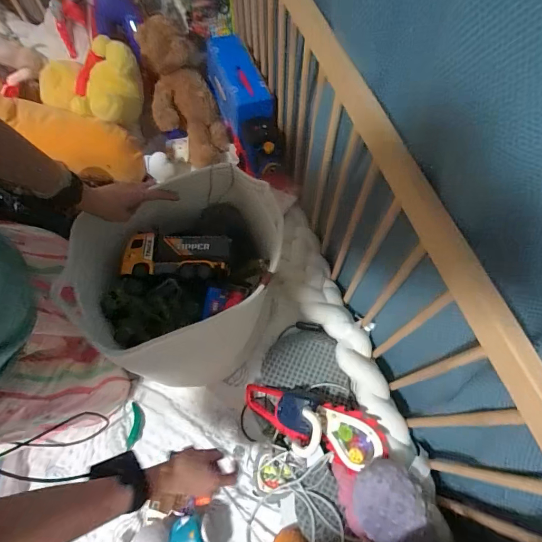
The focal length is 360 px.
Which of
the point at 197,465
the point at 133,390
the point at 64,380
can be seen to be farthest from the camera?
the point at 133,390

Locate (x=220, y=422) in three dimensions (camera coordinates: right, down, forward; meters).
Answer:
(-0.107, 0.322, 0.759)

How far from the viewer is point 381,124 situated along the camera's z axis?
46.7cm

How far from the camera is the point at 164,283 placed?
64.5cm

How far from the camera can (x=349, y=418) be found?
2.115ft

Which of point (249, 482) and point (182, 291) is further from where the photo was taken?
point (249, 482)

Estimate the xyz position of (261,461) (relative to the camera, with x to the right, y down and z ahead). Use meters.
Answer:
(-0.019, 0.375, 0.703)

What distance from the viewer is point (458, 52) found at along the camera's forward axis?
42.5 centimetres

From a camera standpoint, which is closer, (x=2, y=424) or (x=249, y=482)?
(x=2, y=424)

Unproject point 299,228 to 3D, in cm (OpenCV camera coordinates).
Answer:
(7.1, -10.6, 88.0)

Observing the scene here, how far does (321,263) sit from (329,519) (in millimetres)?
520

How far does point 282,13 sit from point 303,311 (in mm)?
566

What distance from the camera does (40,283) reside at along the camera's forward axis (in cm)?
61.2

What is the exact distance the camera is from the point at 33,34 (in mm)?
1036

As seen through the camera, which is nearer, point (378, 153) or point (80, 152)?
point (378, 153)

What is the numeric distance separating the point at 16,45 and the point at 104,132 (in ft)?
1.645

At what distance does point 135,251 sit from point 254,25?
1.988 ft

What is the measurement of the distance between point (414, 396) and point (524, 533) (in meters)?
0.279

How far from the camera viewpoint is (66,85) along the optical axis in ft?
2.831

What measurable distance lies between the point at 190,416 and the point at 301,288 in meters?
0.366

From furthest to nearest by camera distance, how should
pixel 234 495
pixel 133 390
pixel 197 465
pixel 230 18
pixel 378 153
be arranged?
pixel 230 18, pixel 133 390, pixel 234 495, pixel 197 465, pixel 378 153

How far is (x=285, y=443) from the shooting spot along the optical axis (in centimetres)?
72.9

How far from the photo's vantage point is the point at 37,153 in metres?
0.506
